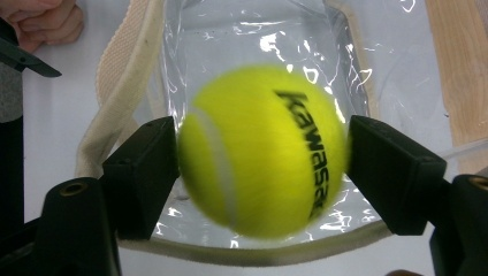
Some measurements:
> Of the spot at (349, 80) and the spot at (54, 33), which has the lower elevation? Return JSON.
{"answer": "spot at (349, 80)"}
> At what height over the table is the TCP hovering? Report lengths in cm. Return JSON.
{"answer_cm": 17.5}
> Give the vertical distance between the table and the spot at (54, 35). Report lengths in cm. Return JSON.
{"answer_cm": 3.4}
